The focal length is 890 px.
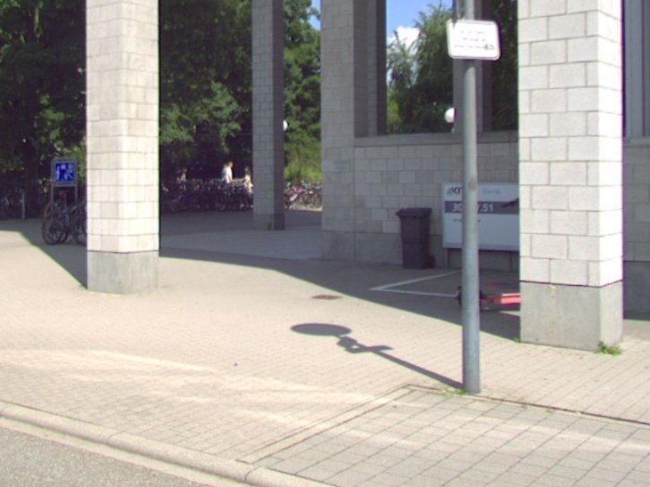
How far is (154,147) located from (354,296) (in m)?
2.99

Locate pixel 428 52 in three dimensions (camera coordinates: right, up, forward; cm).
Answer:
(649, 1204, 5897)

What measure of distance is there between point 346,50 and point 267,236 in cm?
616

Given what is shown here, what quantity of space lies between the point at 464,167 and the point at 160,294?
579cm

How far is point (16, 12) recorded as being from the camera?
2548 cm

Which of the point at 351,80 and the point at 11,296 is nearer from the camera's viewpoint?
the point at 11,296

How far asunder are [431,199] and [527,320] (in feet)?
18.3

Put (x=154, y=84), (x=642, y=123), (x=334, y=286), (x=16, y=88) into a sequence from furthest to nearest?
(x=642, y=123), (x=16, y=88), (x=334, y=286), (x=154, y=84)

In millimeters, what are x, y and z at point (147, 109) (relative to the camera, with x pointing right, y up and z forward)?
(-2193, 1598, 10786)

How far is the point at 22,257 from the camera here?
48.0ft

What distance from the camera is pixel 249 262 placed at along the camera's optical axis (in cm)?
1410

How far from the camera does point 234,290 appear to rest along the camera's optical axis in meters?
10.6

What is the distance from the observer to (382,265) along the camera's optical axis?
47.0 ft

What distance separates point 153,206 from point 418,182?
16.9 feet

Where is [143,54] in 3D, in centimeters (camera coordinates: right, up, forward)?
(-223, 225, 1063)

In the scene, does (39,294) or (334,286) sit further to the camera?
(334,286)

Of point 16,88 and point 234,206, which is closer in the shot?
point 16,88

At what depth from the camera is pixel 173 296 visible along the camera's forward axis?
10285 millimetres

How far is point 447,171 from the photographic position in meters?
14.4

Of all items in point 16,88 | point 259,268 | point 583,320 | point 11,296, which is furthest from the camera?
point 16,88

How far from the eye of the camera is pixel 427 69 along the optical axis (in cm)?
5895

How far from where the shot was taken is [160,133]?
36.0ft

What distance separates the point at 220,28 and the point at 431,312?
980 inches
